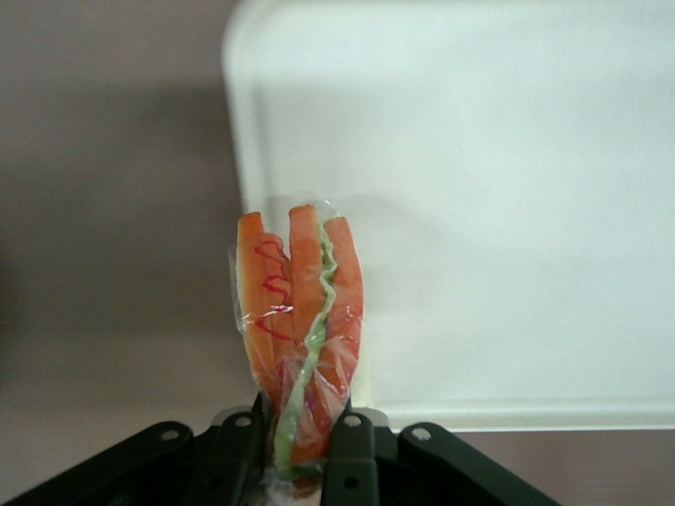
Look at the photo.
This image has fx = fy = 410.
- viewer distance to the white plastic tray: 22 cm.
